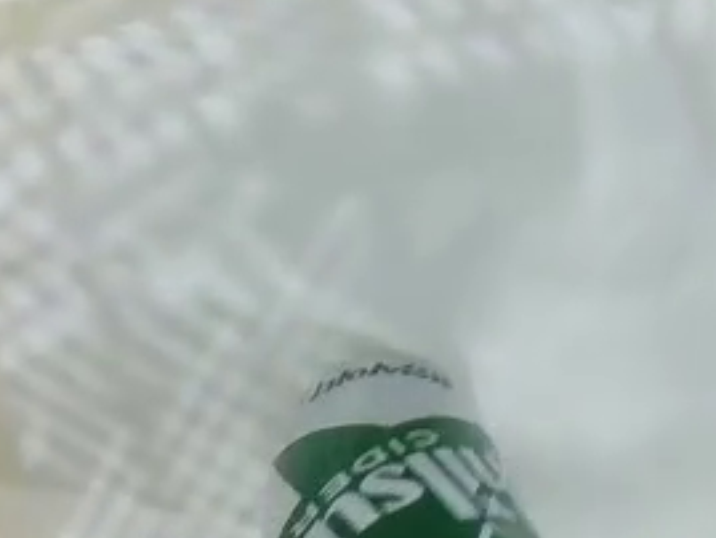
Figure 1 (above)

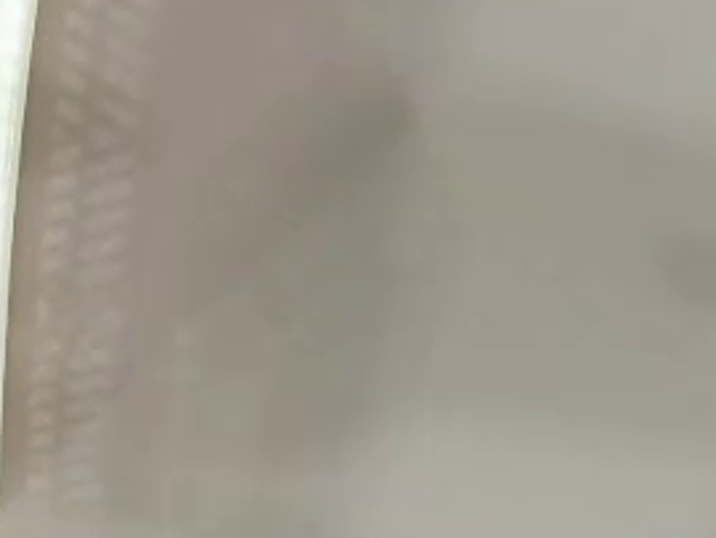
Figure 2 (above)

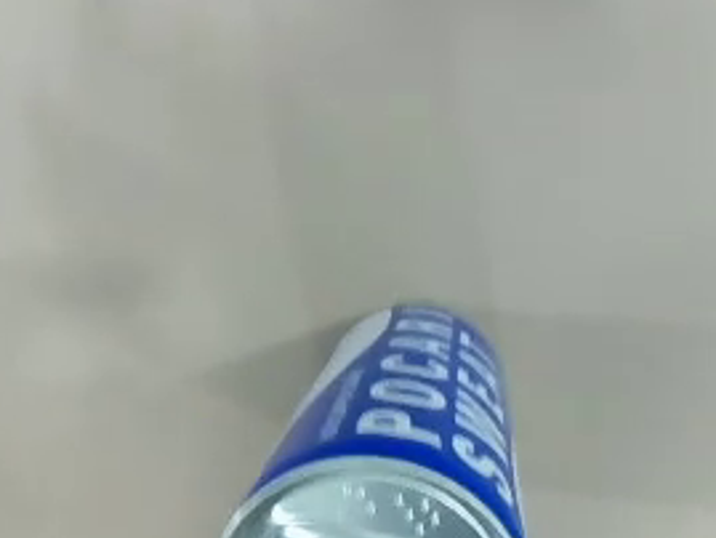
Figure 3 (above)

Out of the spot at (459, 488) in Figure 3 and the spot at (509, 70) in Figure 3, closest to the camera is the spot at (459, 488) in Figure 3.
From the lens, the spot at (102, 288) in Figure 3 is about 11 in away.
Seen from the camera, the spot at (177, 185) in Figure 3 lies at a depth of 11 in.
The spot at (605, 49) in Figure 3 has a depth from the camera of 10 in.
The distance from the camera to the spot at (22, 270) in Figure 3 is 11 in.
